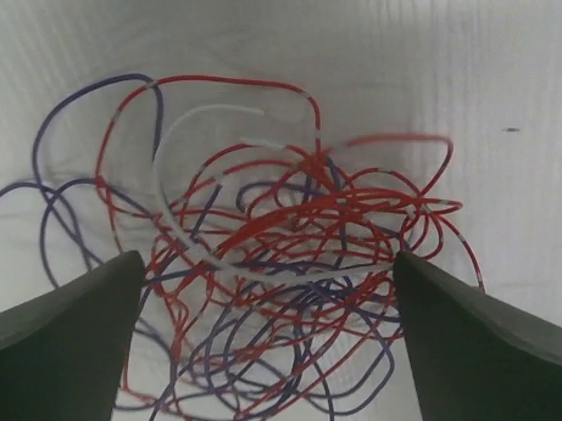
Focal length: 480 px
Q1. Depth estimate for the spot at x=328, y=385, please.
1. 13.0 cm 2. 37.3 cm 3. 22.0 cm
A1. 3.

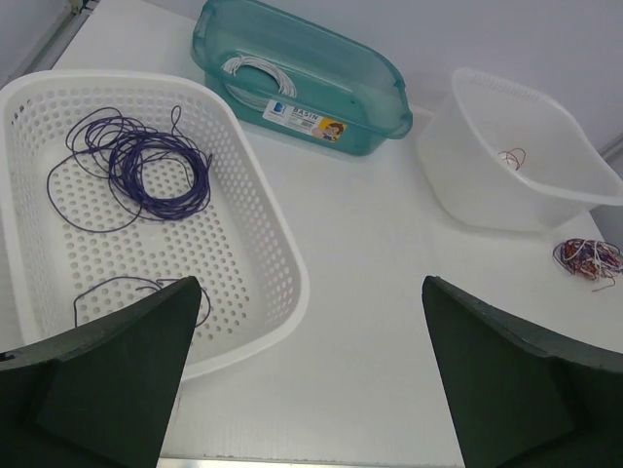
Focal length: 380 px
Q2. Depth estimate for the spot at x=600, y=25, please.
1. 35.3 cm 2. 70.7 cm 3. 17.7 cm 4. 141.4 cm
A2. 2.

